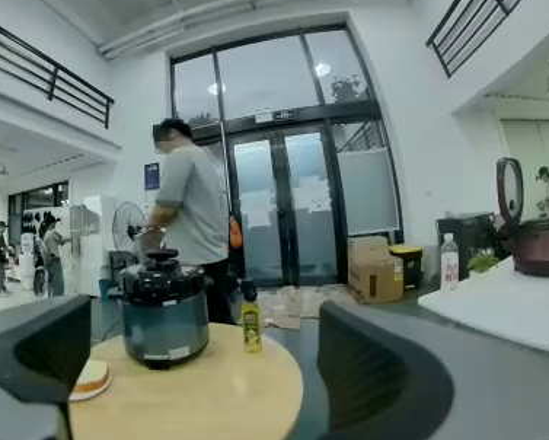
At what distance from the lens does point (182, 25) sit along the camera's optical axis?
2.779 meters

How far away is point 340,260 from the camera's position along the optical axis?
3.436 m

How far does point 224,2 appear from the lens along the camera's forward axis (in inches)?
101.89

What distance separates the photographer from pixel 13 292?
7.412 feet

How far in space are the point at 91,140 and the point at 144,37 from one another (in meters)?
2.313

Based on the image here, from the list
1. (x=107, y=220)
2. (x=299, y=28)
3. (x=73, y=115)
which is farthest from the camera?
(x=299, y=28)

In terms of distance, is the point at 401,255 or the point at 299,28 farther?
the point at 299,28

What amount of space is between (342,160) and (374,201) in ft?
2.598

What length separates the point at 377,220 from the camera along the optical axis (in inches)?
137.45

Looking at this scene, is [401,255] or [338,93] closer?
[401,255]

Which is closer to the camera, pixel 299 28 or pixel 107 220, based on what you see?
pixel 107 220

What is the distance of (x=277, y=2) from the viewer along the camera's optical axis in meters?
2.884

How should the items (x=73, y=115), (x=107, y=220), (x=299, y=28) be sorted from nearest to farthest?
1. (x=73, y=115)
2. (x=107, y=220)
3. (x=299, y=28)

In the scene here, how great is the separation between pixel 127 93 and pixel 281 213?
3.587m

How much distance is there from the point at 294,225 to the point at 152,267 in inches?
118.24

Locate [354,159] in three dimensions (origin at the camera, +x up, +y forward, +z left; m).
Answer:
(0.908, 3.458, -1.277)

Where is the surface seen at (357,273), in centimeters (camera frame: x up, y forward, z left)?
(-66.1, 284.0, -105.0)

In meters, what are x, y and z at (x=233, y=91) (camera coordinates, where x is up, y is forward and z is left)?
(2.240, 3.416, 0.605)

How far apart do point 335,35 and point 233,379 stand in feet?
16.393

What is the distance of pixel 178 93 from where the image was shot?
341.1 cm

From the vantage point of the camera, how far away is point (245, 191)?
11.190 feet

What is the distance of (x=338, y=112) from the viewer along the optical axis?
3.364m

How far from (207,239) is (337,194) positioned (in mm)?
2717
